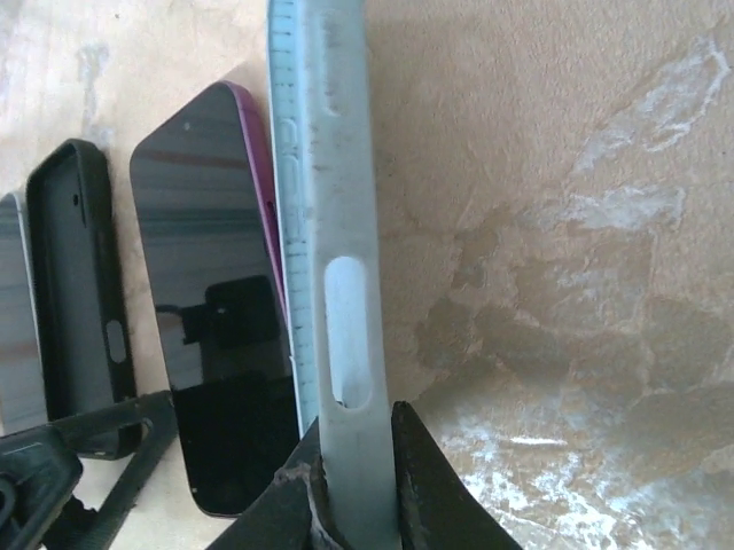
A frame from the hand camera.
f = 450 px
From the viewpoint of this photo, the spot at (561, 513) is 104 mm away.
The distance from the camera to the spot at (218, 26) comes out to 168 mm.
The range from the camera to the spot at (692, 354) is 90 mm.
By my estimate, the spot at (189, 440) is 172 mm from the camera.
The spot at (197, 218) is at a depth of 163 mm.
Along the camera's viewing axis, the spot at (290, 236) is 132 mm out.
